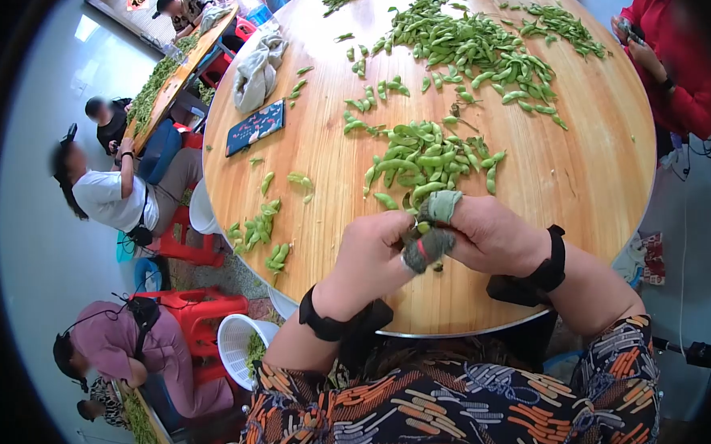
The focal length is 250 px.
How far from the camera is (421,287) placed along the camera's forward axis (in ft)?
0.997

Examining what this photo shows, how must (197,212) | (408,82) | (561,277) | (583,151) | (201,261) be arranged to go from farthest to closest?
(201,261), (197,212), (408,82), (583,151), (561,277)

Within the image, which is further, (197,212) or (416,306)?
(197,212)

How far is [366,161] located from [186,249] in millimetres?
1453

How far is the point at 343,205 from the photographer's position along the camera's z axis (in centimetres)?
36.6

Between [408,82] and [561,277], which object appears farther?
[408,82]

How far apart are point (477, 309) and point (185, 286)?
6.618 feet

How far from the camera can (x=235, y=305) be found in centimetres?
124.0

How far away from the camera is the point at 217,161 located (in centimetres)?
51.6

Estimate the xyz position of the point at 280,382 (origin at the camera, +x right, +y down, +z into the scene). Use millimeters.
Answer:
(-96, 196, 245)

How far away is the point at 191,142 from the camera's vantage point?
3.955 feet

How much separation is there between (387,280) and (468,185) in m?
0.182

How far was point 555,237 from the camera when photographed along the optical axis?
19.6 cm

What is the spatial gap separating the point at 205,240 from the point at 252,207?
3.945 ft

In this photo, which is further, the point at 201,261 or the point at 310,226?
the point at 201,261

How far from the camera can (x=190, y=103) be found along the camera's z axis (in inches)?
66.21

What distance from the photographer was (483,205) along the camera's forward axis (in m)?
0.200

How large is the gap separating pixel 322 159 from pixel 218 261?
1418mm

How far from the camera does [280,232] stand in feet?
1.306

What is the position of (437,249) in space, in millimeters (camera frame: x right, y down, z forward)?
(69, 23, 199)

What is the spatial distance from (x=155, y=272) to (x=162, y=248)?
746 millimetres

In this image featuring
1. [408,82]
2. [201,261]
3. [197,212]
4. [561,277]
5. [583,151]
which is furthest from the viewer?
[201,261]

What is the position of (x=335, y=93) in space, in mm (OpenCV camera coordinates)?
(-40, -241, 416)
